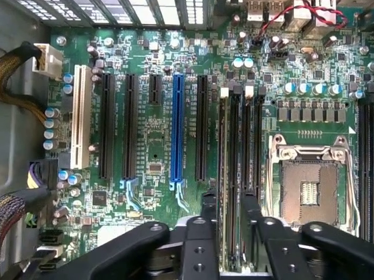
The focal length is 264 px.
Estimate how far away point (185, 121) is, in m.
0.23
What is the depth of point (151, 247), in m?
0.09
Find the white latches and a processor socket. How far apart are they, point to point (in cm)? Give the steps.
White latches: pixel (225, 92), depth ~ 21.2 cm
Processor socket: pixel (308, 194), depth ~ 22.8 cm
Gap in the image plane ~ 11.4 cm
Depth gap = 22.8 - 21.2 = 1.6 cm
Distance = sqrt(gap in the image plane**2 + depth gap**2) = sqrt(11.4**2 + 1.6**2) = 11.5 cm
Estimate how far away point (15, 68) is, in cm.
16.6
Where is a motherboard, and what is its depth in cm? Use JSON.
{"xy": [155, 50], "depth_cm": 23.3}
